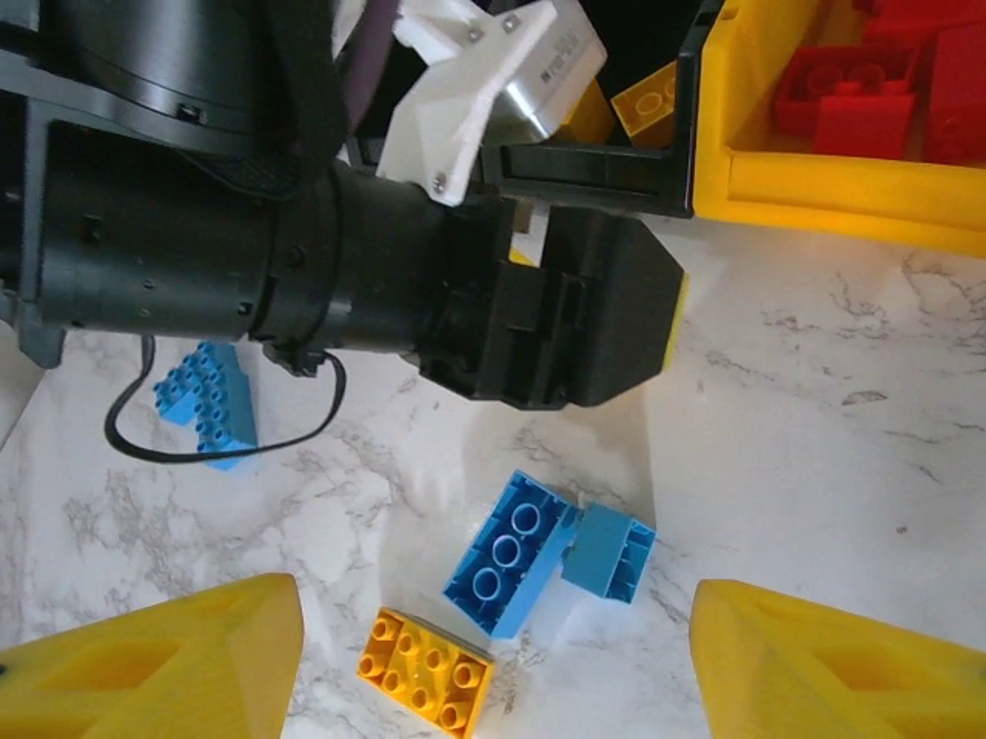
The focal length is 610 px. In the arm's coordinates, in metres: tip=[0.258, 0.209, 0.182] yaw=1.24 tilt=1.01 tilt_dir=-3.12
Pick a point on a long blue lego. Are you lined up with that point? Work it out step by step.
Long blue lego: pixel (509, 555)
Spot straight below the gripper: (718, 658)
Gap right in the picture ≈ -0.079 m
Gap up in the picture ≈ 0.043 m
Picture right, in the arm's axes = (cos(yaw), sin(yaw)) = (cos(1.24), sin(1.24)) = (0.325, 0.946)
Picture up, in the arm's axes = (-sin(yaw), cos(yaw)) = (-0.946, 0.325)
Move = gap right · picture right + gap up · picture up = -0.079 · (0.325, 0.946) + 0.043 · (-0.946, 0.325) = (-0.066, -0.061) m
Target = tip + move = (0.258, 0.209) + (-0.066, -0.061) = (0.192, 0.148) m
Length of the move = √((-0.066)² + (-0.061)²) = 0.090 m
Lined up (within 0.02 m)? 0.090 ≥ 0.02, so no
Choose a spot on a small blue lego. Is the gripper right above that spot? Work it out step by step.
Small blue lego: pixel (609, 555)
Spot straight below the gripper: (718, 658)
Gap right in the picture ≈ -0.028 m
Gap up in the picture ≈ 0.035 m
Picture right, in the arm's axes = (cos(yaw), sin(yaw)) = (cos(1.24), sin(1.24)) = (0.325, 0.946)
Picture up, in the arm's axes = (-sin(yaw), cos(yaw)) = (-0.946, 0.325)
Move = gap right · picture right + gap up · picture up = -0.028 · (0.325, 0.946) + 0.035 · (-0.946, 0.325) = (-0.042, -0.015) m
Target = tip + move = (0.258, 0.209) + (-0.042, -0.015) = (0.216, 0.194) m
Length of the move = √((-0.042)² + (-0.015)²) = 0.045 m
Lined up (within 0.02 m)? 0.045 ≥ 0.02, so no
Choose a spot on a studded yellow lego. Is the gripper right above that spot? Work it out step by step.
Studded yellow lego: pixel (427, 670)
Spot straight below the gripper: (718, 658)
Gap right in the picture ≈ -0.116 m
Gap up in the picture ≈ -0.003 m
Picture right, in the arm's axes = (cos(yaw), sin(yaw)) = (cos(1.24), sin(1.24)) = (0.325, 0.946)
Picture up, in the arm's axes = (-sin(yaw), cos(yaw)) = (-0.946, 0.325)
Move = gap right · picture right + gap up · picture up = -0.116 · (0.325, 0.946) + (-0.003) · (-0.946, 0.325) = (-0.035, -0.111) m
Target = tip + move = (0.258, 0.209) + (-0.035, -0.111) = (0.223, 0.098) m
Length of the move = √((-0.035)² + (-0.111)²) = 0.116 m
Lined up (within 0.02 m)? 0.116 ≥ 0.02, so no
